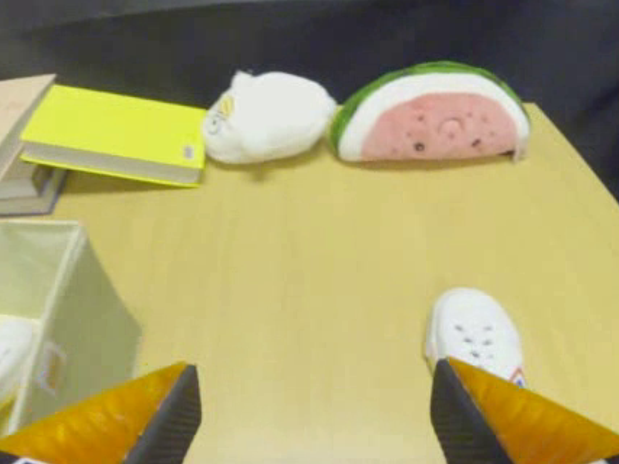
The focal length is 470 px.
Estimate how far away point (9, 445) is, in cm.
7.5
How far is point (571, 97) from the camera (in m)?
0.975
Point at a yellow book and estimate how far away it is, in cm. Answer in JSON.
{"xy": [115, 137], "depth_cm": 60.3}
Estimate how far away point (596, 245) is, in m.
0.514
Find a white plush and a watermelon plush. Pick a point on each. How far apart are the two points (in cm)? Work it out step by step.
White plush: pixel (267, 118), depth ≈ 63.1 cm
Watermelon plush: pixel (432, 118), depth ≈ 62.8 cm
Difference in the image plane ≈ 22.7 cm
Depth difference = 63.1 − 62.8 = 0.3 cm
Distance = √(difference in the image plane² + depth difference²) = √(22.7² + 0.3²) = 22.7 cm
